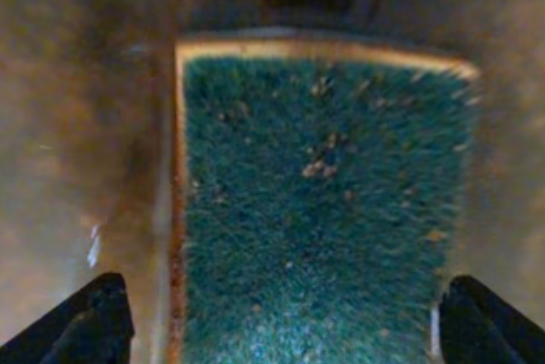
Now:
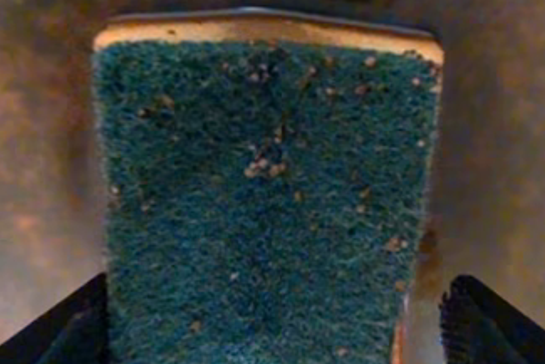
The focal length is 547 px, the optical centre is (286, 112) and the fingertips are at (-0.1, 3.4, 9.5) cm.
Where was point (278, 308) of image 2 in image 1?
[326, 295]
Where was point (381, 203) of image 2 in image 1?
[424, 199]
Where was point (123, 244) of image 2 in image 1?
[200, 231]
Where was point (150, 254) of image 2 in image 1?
[221, 241]
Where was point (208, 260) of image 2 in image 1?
[269, 249]
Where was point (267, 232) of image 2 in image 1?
[318, 226]
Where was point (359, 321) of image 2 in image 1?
[402, 304]
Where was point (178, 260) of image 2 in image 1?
[244, 248]
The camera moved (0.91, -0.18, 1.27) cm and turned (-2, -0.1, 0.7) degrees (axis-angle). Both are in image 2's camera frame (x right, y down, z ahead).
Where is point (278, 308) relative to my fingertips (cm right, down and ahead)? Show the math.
Match in image 1: (326, 295)
Lens distortion: small
Corrected for the turn = (326, 295) rotated by (2, 0.1, -0.7) degrees = (329, 274)
Shift in x = 329 - 278 = 51 px
Pixels from centre = 329 - 286 = 43 px
Depth = (focal length * move right - pixels from centre * move ahead) / shift = (547 * 0.91 - 43 * 1.27) / 51 = (497.77 - 54.61) / 51 = 443.16 / 51 = 8.7 cm
Right of the camera = (x - centre x) * depth / focal length = (278 - 286) * 8.7 / 547 = -0.1 cm
Down from the camera = (y - centre y) * depth / focal length = (308 - 112) * 8.7 / 547 = 3.1 cm
Offset = (right, down, depth) - fingertips = (-0.1, 3.1, 8.7) - (-0.1, 3.4, 9.5) = (0.0, -0.3, -0.8) cm
Between the fingers? yes
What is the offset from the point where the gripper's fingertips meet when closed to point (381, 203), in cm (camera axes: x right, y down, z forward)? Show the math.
Match in image 1: (424, 199)
Lens distortion: small
Corrected for the turn = (424, 199) rotated by (2, 0.1, -0.7) degrees = (425, 178)
Shift in x = 425 - 381 = 44 px
Pixels from centre = 425 - 286 = 139 px
Depth = (focal length * move right - pixels from centre * move ahead) / shift = (547 * 0.91 - 139 * 1.27) / 44 = (497.77 - 176.53) / 44 = 321.24 / 44 = 7.3 cm
Right of the camera = (x - centre x) * depth / focal length = (381 - 286) * 7.3 / 547 = 1.3 cm
Down from the camera = (y - centre y) * depth / focal length = (203 - 112) * 7.3 / 547 = 1.2 cm
Offset = (right, down, depth) - fingertips = (1.3, 1.2, 7.3) - (-0.1, 3.4, 9.5) = (1.4, -2.2, -2.2) cm
Between the fingers? no
